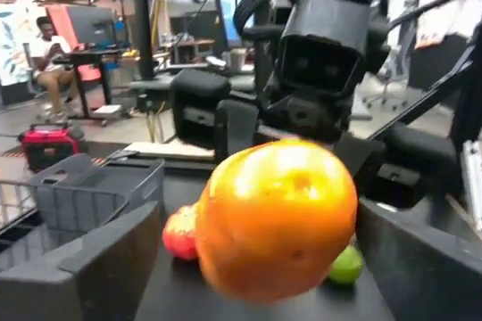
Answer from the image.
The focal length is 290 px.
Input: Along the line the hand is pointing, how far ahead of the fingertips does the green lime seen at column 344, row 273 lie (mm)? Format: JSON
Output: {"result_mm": 182}
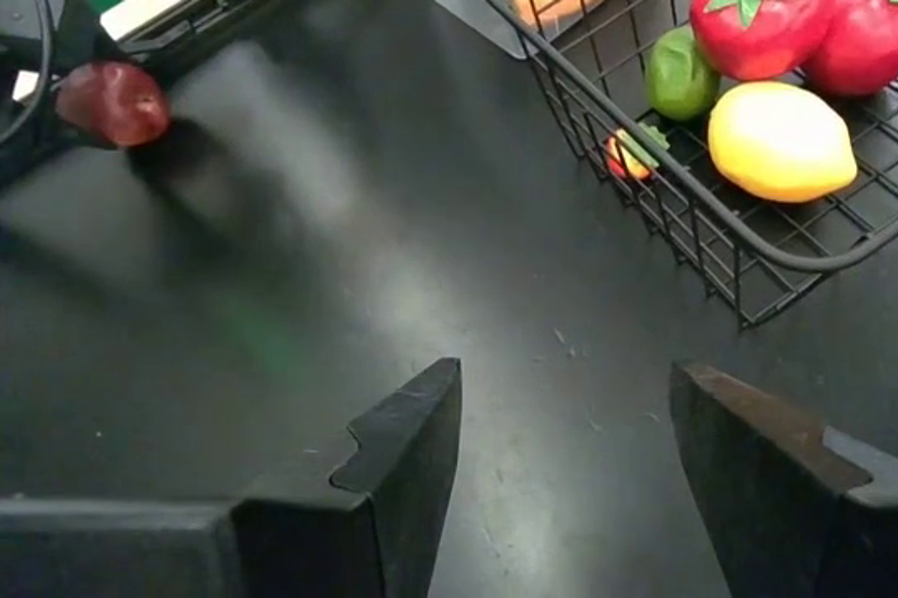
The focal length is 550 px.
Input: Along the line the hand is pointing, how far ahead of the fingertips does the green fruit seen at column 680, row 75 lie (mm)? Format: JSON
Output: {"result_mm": 244}
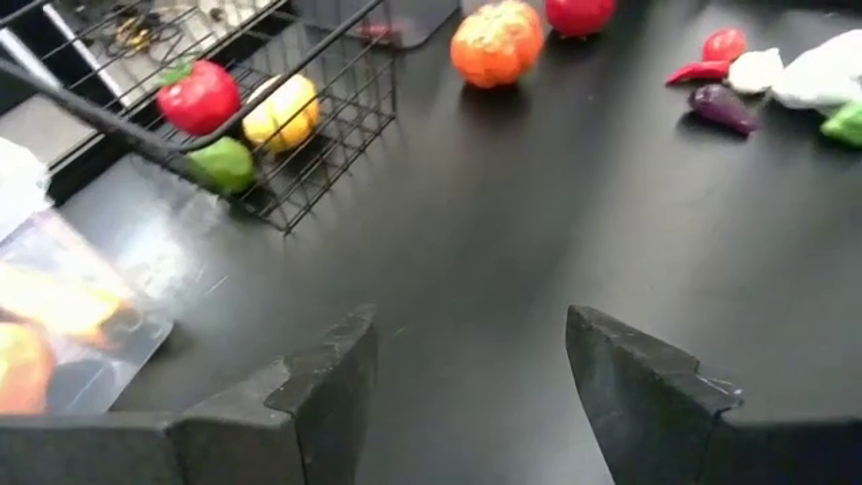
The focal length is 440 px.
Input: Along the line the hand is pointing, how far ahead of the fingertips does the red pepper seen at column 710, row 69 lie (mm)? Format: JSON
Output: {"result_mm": 331}
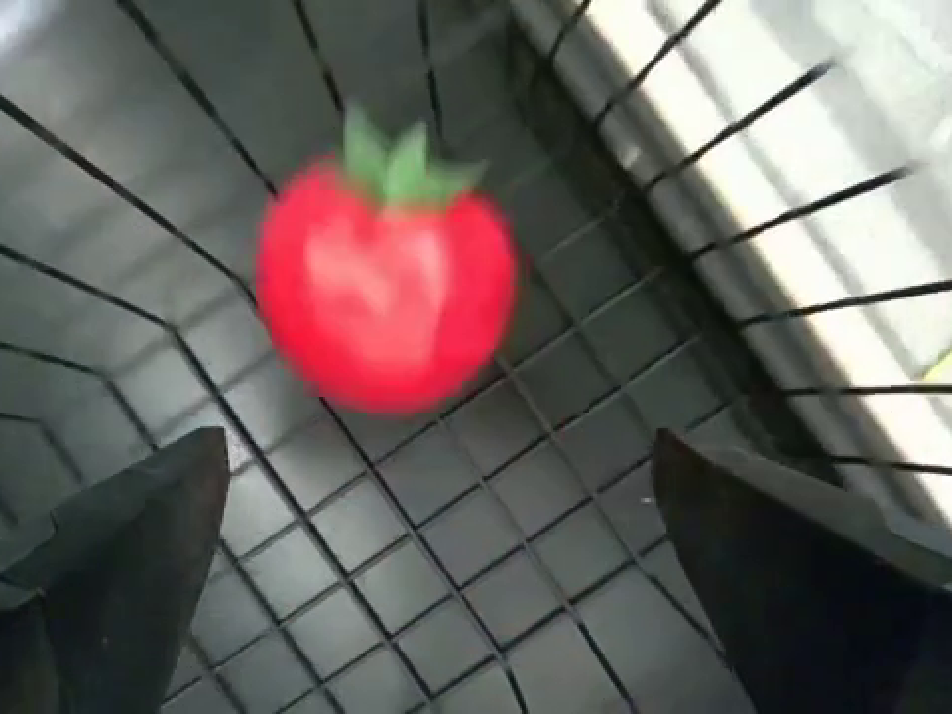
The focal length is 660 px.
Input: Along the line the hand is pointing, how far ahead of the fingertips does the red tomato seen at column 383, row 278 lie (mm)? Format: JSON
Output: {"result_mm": 58}
